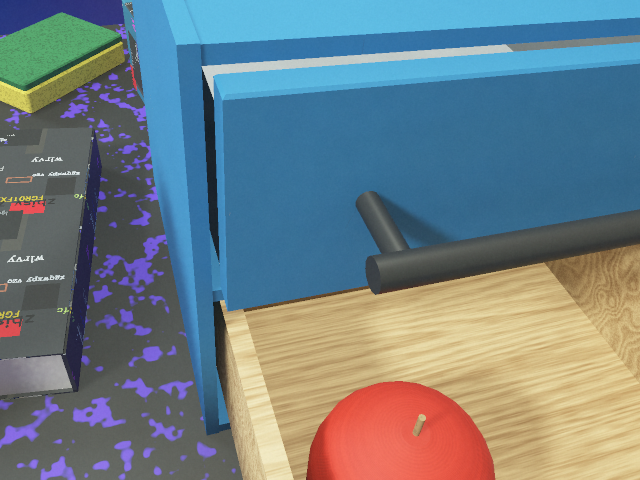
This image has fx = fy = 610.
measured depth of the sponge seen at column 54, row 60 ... 18 inches
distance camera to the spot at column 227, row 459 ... 11 inches
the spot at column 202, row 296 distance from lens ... 8 inches
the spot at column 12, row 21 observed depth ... 76 inches
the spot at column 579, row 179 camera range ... 8 inches
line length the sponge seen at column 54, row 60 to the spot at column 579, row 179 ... 16 inches
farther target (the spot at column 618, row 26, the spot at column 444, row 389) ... The spot at column 444, row 389
